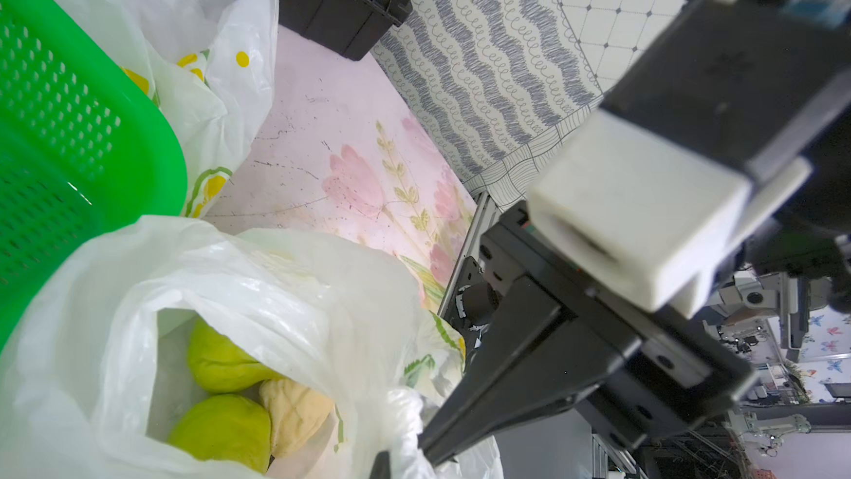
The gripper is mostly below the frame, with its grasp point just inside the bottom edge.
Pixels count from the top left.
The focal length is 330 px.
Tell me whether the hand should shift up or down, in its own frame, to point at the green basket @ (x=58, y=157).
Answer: up
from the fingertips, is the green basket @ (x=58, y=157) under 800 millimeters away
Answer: yes
